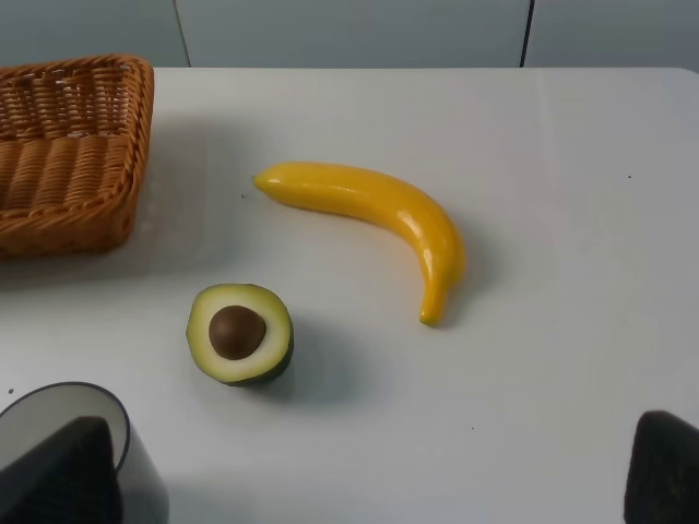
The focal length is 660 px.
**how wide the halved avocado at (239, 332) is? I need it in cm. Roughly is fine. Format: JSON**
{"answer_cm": 6}

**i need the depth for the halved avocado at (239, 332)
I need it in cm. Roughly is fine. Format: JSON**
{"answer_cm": 39}

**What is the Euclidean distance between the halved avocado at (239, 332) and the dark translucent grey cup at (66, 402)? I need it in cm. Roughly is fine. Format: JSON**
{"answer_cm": 11}

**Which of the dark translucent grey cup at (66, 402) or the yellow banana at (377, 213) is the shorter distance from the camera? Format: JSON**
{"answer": "dark translucent grey cup"}

